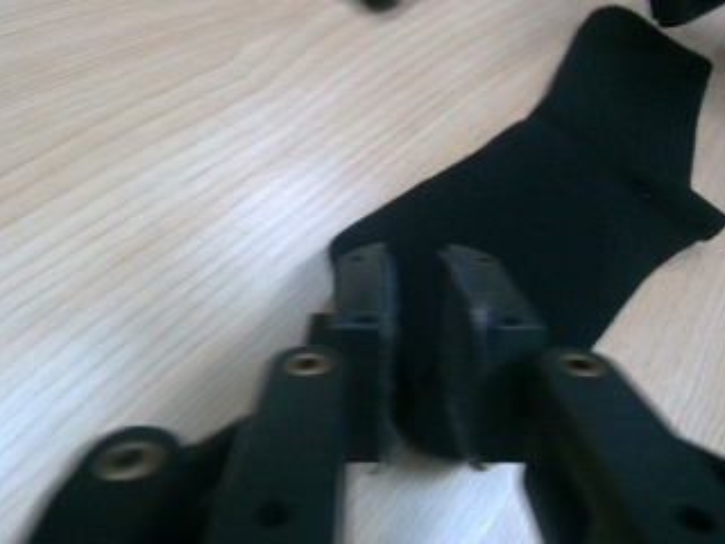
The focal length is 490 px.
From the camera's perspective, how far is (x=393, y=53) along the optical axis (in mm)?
221

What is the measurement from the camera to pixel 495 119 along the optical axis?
214 mm

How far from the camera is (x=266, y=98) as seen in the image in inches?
7.48

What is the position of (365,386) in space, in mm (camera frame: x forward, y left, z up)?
(79, -1, -18)

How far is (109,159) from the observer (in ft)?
0.528

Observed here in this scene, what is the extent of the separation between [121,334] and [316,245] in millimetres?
63

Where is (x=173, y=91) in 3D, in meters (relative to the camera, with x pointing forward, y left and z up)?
(0.182, 0.070, 0.066)

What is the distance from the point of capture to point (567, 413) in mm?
62

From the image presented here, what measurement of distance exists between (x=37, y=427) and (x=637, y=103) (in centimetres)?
27.1

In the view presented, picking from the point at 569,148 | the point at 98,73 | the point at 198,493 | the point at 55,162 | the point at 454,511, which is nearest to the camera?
the point at 198,493

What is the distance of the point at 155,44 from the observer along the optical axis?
19.2 centimetres

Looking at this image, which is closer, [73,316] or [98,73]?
[73,316]

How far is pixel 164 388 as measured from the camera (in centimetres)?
12.9

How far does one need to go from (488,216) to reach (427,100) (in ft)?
0.208

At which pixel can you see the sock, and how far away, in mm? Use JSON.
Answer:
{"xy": [572, 191], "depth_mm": 195}

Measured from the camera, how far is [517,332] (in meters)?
0.078

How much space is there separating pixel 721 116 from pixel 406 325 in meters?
0.233

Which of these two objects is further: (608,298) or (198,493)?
(608,298)
